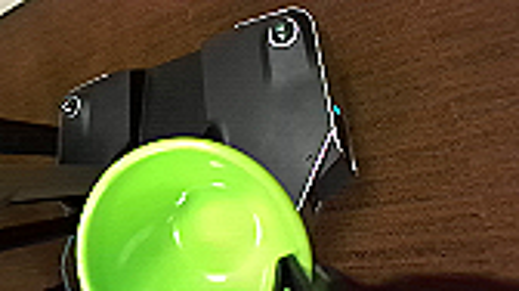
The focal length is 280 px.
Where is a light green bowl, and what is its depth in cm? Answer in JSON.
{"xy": [193, 221], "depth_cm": 17.4}
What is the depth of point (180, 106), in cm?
59.6
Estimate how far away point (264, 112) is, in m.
0.48
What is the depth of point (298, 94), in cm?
46.8
